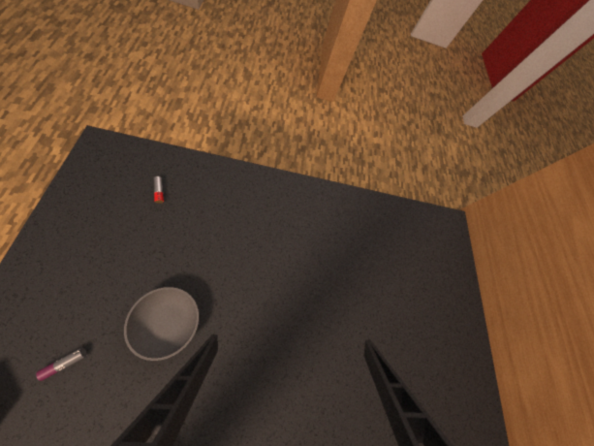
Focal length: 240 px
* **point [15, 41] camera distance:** 122 cm
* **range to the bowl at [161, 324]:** 37 cm
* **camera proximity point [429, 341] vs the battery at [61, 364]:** The battery at [61, 364]
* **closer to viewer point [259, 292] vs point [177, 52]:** Point [259, 292]
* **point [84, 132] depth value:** 46 cm
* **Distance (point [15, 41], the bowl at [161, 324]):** 187 cm
